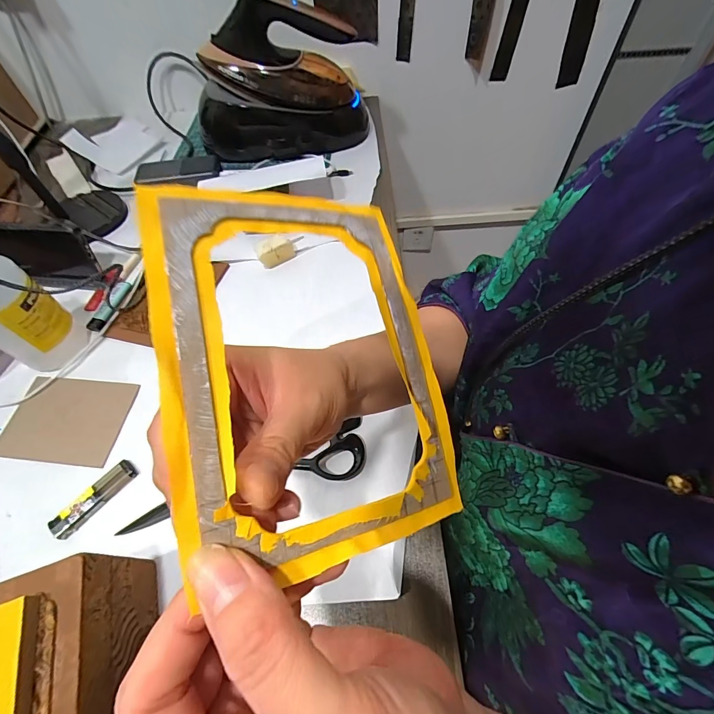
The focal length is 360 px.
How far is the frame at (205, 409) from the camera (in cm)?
14.4
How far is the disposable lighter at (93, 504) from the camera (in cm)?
35.8
